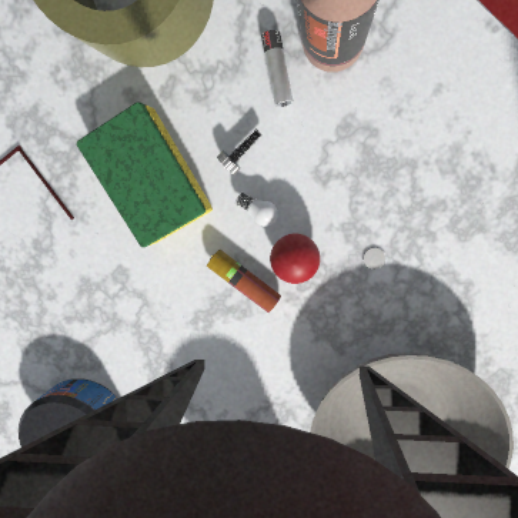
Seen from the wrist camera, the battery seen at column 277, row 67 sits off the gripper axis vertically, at 6.4 inches up.
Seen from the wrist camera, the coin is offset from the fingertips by 2.6 inches right.
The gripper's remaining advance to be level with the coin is 5.9 inches.
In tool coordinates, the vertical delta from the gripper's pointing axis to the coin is 0.7 inches up.
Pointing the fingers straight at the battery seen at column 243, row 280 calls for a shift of 1.6 inches left and 0.1 inches up.
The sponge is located 7.6 inches from the end effector's fingertips.
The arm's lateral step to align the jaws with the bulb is 1.1 inches left.
